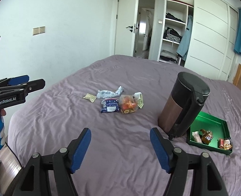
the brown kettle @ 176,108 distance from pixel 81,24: 1679 millimetres.
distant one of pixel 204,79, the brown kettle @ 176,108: Pixel 204,79.
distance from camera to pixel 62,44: 1104 millimetres.
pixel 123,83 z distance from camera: 633 millimetres.
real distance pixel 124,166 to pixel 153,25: 2262 millimetres.
